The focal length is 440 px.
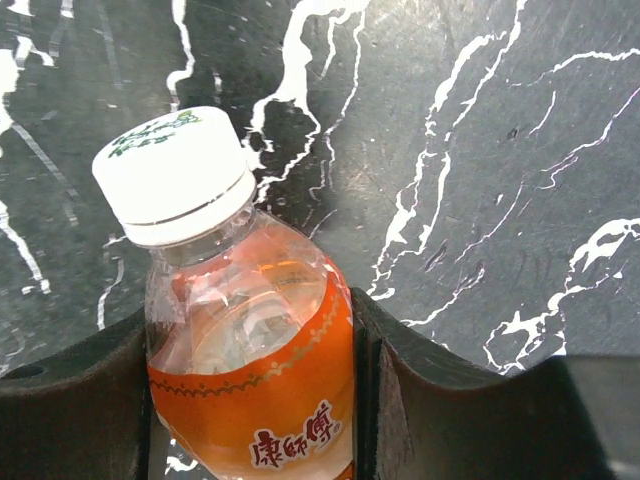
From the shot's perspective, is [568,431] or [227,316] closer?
[568,431]

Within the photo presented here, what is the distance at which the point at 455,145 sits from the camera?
163 millimetres

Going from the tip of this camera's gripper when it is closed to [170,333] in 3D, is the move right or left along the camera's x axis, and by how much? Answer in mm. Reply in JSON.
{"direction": "left", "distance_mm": 18}

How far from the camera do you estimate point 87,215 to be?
0.16m

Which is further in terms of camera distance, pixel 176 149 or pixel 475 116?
pixel 475 116

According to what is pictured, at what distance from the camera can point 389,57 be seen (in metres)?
0.14

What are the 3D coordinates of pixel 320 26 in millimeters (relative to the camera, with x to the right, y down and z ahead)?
(0, -67, 137)

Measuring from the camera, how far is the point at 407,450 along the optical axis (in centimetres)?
7.3

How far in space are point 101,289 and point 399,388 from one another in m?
0.15

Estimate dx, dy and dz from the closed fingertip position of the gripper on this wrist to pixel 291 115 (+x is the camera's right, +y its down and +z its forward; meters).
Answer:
(0.009, -0.062, 0.002)

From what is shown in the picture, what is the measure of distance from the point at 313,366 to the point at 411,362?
1.21 inches

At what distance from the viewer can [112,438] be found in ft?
0.26

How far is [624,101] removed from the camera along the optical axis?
16.2 cm

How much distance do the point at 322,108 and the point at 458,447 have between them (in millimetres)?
120

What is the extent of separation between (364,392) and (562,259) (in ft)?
0.44

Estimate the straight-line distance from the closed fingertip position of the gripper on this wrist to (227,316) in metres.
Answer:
0.05

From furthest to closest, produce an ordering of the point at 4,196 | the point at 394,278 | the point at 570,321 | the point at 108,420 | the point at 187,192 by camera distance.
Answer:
the point at 570,321 > the point at 394,278 > the point at 4,196 > the point at 187,192 > the point at 108,420

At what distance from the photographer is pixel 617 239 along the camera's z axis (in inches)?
7.64

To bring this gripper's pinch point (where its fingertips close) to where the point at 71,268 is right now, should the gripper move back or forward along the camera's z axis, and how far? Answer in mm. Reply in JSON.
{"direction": "forward", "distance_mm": 23}

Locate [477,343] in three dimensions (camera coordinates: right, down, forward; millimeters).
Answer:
(77, 51, 219)

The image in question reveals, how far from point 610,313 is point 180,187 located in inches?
8.45

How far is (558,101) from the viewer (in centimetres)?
15.9

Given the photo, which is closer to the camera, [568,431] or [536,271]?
[568,431]

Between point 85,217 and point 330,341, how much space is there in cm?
11.2

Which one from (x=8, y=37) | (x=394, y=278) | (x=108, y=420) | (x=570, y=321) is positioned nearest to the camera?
(x=108, y=420)

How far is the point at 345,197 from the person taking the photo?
6.66 inches

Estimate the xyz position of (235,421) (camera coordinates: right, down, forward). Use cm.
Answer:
(-2.0, 4.3, 10.0)
